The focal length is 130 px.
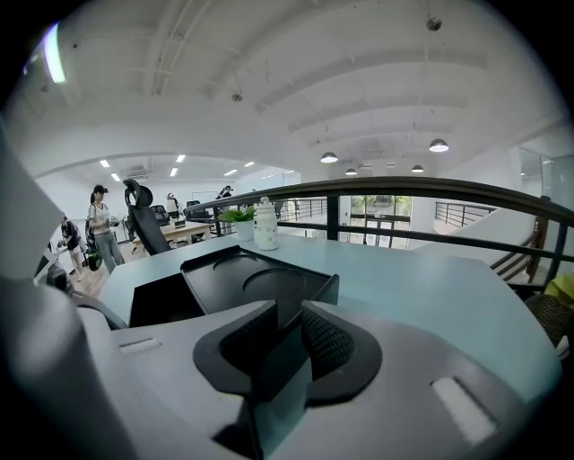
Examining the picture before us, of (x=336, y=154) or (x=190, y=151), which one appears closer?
(x=190, y=151)

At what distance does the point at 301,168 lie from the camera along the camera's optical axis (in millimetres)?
5308

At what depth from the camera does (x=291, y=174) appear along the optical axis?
5.632 m

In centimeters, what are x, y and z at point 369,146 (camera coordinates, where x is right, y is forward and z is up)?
(324.2, 431.8, 341.3)

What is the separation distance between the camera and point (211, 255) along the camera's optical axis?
26.4 centimetres

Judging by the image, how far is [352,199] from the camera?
6.437m

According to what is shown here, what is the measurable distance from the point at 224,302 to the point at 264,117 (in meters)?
4.808

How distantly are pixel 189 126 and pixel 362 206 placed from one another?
23.795 feet

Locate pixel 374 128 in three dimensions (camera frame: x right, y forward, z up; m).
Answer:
(2.908, 3.349, 3.498)

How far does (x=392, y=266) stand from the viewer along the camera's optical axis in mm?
327

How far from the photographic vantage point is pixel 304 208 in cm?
584.8

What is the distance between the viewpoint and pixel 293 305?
0.470 ft

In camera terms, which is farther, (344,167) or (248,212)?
(344,167)

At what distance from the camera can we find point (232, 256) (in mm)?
281

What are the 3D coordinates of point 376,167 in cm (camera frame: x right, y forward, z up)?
(383.6, 485.4, 283.2)

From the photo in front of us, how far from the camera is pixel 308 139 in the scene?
4.567m

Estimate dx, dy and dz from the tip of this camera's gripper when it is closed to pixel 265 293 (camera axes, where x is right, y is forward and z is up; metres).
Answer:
(-0.021, 0.058, -0.023)

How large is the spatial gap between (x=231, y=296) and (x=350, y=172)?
6.807 meters

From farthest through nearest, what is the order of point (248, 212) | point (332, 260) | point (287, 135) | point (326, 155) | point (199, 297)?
point (287, 135) > point (326, 155) > point (248, 212) > point (332, 260) > point (199, 297)

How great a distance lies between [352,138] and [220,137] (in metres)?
4.471

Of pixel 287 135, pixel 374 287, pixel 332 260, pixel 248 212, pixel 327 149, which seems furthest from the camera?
pixel 327 149

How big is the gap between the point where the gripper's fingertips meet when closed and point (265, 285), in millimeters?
81

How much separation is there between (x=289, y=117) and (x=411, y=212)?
6160 millimetres

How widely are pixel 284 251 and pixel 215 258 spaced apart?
0.278 m

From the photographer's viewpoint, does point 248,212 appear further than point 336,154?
No

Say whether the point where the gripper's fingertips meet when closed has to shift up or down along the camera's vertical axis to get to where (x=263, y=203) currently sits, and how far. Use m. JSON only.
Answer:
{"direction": "up", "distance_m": 0.165}

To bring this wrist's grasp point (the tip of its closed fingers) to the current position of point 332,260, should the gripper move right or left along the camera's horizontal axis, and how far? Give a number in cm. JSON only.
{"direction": "right", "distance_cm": 15.0}
